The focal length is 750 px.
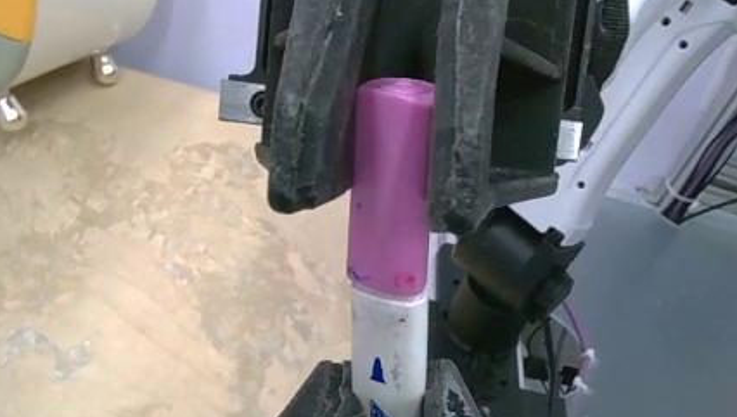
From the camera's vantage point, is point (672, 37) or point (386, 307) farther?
point (672, 37)

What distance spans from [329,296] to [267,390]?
109 mm

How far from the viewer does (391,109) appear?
0.098 m

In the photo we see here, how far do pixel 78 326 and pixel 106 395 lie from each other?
0.062 meters

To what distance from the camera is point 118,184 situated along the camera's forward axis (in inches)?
25.87

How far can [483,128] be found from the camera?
0.276 ft

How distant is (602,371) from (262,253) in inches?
12.40

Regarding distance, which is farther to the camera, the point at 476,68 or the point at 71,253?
the point at 71,253

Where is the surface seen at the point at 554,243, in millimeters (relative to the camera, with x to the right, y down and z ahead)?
(128, 24, 501)

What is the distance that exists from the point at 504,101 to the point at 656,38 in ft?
1.175

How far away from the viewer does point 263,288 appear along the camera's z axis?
614 mm

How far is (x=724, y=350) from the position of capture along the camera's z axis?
0.703m

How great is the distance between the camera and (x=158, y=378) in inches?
20.76

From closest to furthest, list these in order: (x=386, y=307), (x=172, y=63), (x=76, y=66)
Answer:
(x=386, y=307) → (x=76, y=66) → (x=172, y=63)

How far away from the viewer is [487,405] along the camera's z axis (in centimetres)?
56.7

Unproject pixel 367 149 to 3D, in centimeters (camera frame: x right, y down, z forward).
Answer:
(0.0, -0.8, 10.1)

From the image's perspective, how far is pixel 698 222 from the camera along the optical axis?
2.820 feet

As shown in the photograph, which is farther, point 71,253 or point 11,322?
point 71,253

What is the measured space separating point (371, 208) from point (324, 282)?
535 millimetres

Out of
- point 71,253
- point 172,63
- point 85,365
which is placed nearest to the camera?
point 85,365

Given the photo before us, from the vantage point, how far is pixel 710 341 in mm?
705

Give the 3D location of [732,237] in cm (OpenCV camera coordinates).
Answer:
(43.6, 3.5, 85.5)

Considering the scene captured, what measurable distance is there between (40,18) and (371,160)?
0.546 m
